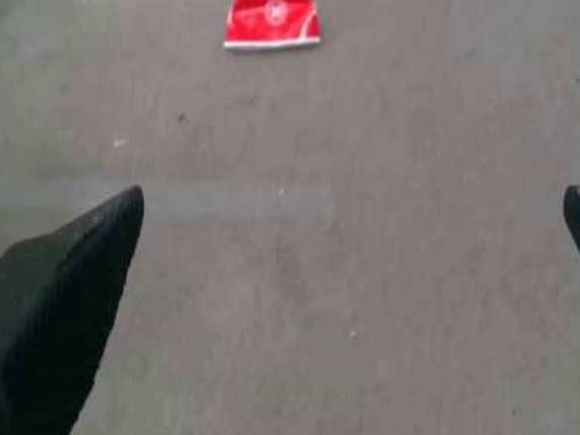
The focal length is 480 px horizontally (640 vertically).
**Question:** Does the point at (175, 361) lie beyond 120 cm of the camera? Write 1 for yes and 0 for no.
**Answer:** 0

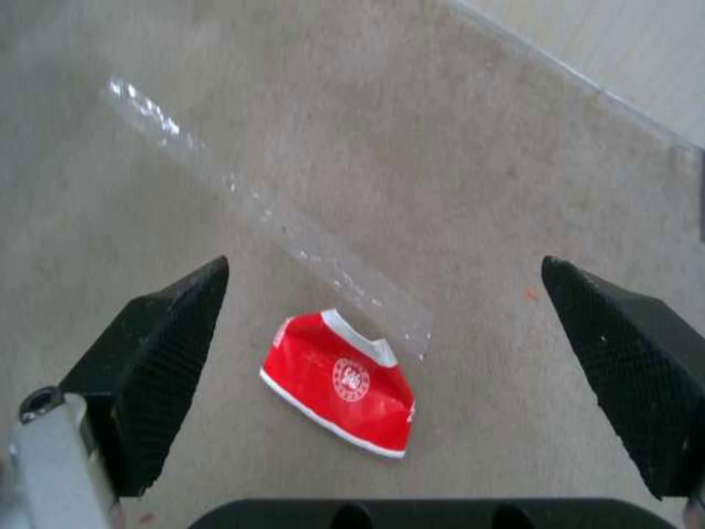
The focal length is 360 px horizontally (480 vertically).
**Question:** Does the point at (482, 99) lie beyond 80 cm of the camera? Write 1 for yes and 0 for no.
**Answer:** 0

